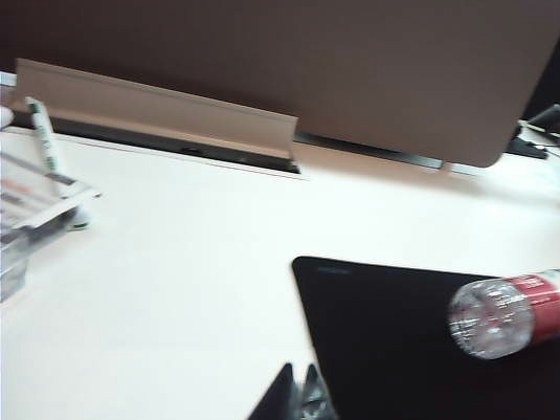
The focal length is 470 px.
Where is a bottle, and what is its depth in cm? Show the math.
Position in the image: (498, 316)
Edges: (526, 274), (536, 342)
Apparent span = sqrt((536 - 526)^2 + (342 - 274)^2) = 69 px
Actual span ≈ 5.9 cm
Distance = focal length * actual span / apparent span = 470 * 5.9 / 69 = 40.2 cm
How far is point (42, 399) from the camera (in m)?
0.26
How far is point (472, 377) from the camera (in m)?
0.38
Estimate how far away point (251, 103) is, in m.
0.74
